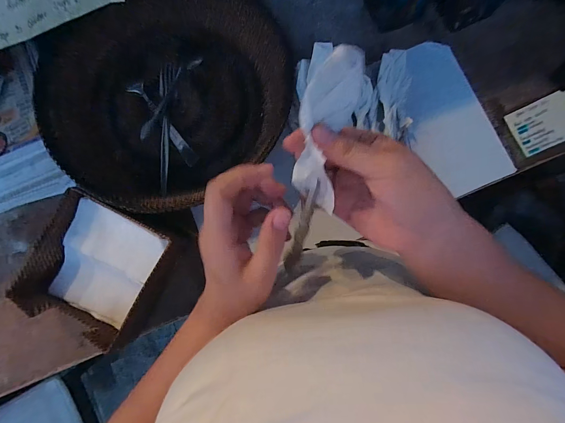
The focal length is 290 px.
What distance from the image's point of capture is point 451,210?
0.198 m

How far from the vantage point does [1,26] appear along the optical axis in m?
0.280

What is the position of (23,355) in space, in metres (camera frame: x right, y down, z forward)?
(-0.351, 0.195, 0.388)

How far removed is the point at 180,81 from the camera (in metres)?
0.413

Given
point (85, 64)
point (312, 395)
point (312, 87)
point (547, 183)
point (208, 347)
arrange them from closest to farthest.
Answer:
point (312, 395)
point (312, 87)
point (208, 347)
point (85, 64)
point (547, 183)

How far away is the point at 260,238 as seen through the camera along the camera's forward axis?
20.4cm

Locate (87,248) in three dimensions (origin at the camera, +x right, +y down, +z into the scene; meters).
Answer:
(-0.252, 0.048, 0.371)

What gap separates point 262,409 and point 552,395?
14.2cm

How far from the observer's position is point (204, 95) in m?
0.408

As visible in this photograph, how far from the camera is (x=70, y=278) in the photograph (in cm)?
38.6

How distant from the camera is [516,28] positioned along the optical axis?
0.419 meters

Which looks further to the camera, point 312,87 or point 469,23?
point 469,23

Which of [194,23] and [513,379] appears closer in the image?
[513,379]

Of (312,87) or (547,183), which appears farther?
(547,183)

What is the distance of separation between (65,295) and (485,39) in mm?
706

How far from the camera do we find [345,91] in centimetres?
18.4

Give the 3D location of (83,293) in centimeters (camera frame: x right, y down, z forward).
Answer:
(-26.7, 11.0, 38.4)

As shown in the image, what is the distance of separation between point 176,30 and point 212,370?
0.447 metres

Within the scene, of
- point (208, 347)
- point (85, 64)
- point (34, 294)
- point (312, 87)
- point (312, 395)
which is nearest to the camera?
point (312, 395)

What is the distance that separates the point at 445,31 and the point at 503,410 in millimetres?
492

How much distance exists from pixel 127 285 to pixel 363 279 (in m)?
0.300

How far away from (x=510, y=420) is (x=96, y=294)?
1.415ft

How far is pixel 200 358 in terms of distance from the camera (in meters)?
0.196
